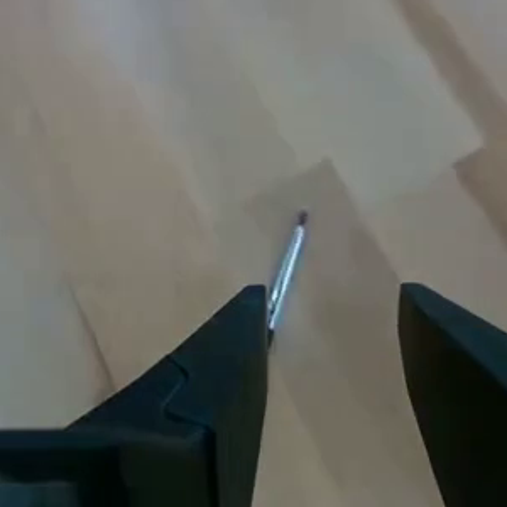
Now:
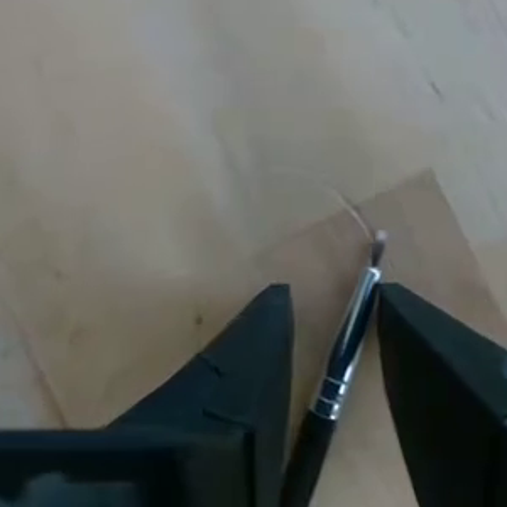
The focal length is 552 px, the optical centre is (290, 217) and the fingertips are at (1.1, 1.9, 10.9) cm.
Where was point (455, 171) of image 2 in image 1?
[346, 156]
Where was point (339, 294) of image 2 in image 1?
[276, 245]
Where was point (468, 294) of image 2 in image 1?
[363, 242]
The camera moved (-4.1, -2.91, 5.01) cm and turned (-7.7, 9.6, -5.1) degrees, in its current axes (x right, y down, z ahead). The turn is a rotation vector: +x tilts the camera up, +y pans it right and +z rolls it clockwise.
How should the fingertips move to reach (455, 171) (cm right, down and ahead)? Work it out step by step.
Same point in image 1: (346, 156)
Lens distortion: small
With the camera's turn undone = (346, 156) rotated by (7.7, -9.6, 5.1) degrees = (262, 81)
Shift in x = 262 - 455 = -193 px
Pixels from centre = 262 - 290 = -28 px
Depth = (focal length · move right - pixels from centre · move ahead) / shift = (552 · (-4.1) - (-28) · 5.01) / (-193) = (-2263.2 - (-140.28)) / (-193) = -2122.92 / (-193) = 11.0 cm
Right of the camera = (x - centre x) · depth / focal length = (455 - 290) · 11.0 / 552 = 3.3 cm
Down from the camera = (y - centre y) · depth / focal length = (171 - 217) · 11.0 / 552 = -0.9 cm
Offset = (right, down, depth) - fingertips = (3.3, -0.9, 11.0) - (1.1, 1.9, 10.9) = (2.2, -2.8, 0.1) cm
Would the fingertips close on that exact spot? no
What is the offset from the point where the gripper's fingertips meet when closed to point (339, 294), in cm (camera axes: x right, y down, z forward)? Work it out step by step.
Same point in image 1: (276, 245)
Lens distortion: small
With the camera's turn undone = (276, 245) rotated by (7.7, -9.6, 5.1) degrees = (183, 165)
Shift in x = 183 - 339 = -156 px
Pixels from centre = 183 - 290 = -107 px
Depth = (focal length · move right - pixels from centre · move ahead) / shift = (552 · (-4.1) - (-107) · 5.01) / (-156) = (-2263.2 - (-536.07)) / (-156) = -1727.13 / (-156) = 11.1 cm
Right of the camera = (x - centre x) · depth / focal length = (339 - 290) · 11.1 / 552 = 1.0 cm
Down from the camera = (y - centre y) · depth / focal length = (294 - 217) · 11.1 / 552 = 1.5 cm
Offset = (right, down, depth) - fingertips = (1.0, 1.5, 11.1) - (1.1, 1.9, 10.9) = (-0.1, -0.4, 0.2) cm
Would the fingertips close on that exact spot? yes
